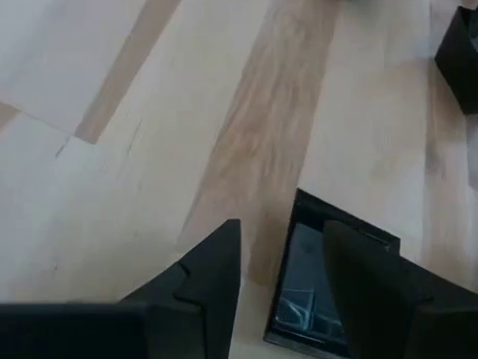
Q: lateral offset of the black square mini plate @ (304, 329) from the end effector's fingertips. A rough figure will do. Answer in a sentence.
To be in line with the black square mini plate, the fingertips should slide 12 mm right.
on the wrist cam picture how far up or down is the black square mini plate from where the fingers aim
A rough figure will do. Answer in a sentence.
In the end effector frame, the vertical misalignment between the approach axis and the black square mini plate is 54 mm down.
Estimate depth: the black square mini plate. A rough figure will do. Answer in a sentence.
The distance from the camera to the black square mini plate is 141 mm.
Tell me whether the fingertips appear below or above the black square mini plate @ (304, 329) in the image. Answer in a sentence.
In the image, the fingertips are above the black square mini plate @ (304, 329).
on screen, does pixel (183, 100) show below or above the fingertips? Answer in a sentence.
In the image, pixel (183, 100) is above the fingertips.
